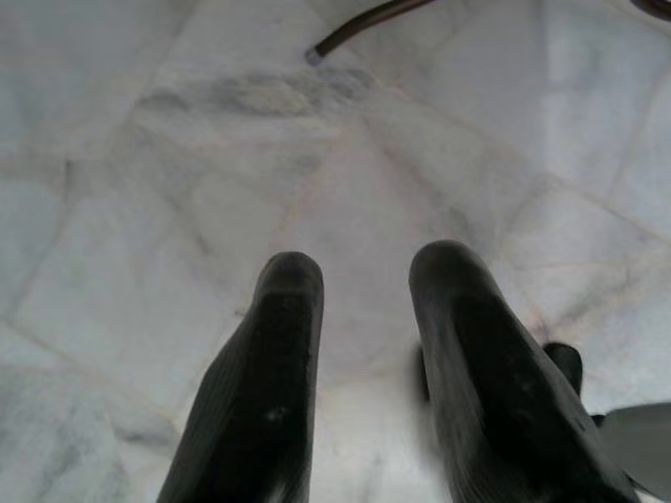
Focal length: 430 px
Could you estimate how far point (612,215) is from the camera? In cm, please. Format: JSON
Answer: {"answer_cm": 63.8}
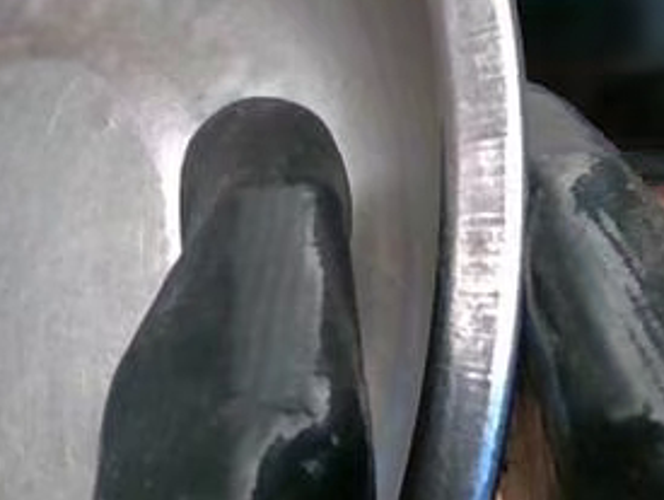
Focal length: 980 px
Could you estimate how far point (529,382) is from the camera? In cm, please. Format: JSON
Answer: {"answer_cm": 6.6}
